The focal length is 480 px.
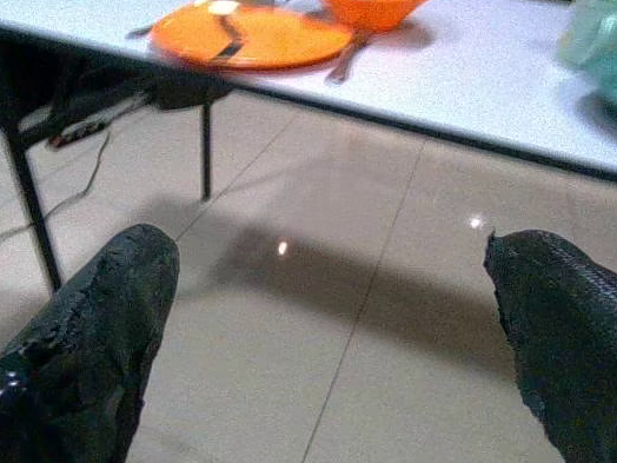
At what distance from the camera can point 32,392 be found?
2.28 inches

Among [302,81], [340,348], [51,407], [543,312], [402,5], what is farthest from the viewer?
[340,348]

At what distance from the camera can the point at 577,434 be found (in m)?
0.074

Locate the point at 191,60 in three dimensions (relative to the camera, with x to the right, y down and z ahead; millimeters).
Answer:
(-122, -177, 488)

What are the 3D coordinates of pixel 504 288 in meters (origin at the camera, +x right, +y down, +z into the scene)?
(0.039, 0.011, 0.095)

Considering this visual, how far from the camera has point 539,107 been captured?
0.477 meters

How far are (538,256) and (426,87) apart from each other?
0.440 m

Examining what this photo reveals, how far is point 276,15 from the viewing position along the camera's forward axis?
60.7 centimetres

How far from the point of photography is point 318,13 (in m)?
0.655

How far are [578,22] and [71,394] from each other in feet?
2.150

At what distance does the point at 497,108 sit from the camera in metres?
0.465

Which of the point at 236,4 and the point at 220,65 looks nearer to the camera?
the point at 220,65

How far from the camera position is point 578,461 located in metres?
0.074

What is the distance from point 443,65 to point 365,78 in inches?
4.57

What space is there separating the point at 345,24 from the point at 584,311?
61.5cm

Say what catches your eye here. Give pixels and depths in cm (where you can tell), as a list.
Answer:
- white table [481, 75]
- green cup [598, 22]: 53.4 cm
- orange plate [250, 34]: 55.4 cm

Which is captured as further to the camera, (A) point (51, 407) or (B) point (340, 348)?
(B) point (340, 348)

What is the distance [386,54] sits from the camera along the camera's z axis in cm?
55.9
